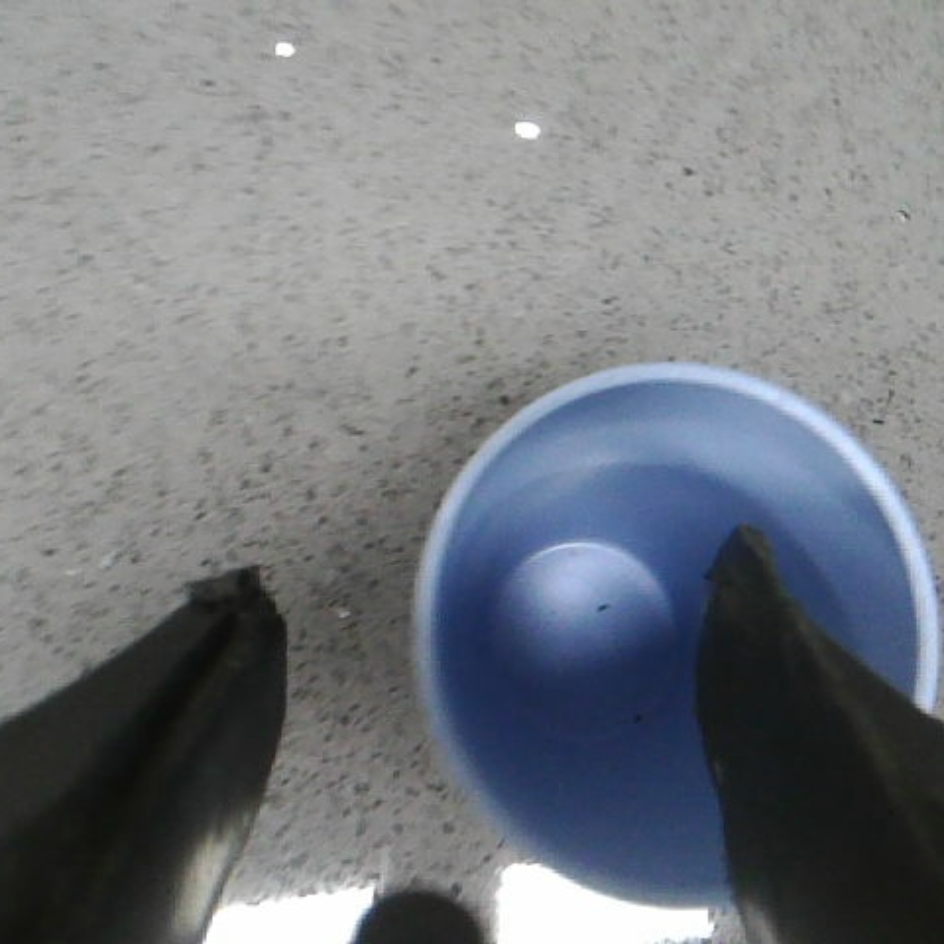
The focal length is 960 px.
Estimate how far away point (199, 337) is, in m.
0.261
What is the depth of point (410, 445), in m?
0.256
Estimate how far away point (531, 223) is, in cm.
27.5
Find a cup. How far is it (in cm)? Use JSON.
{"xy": [579, 531], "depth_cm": 24.9}
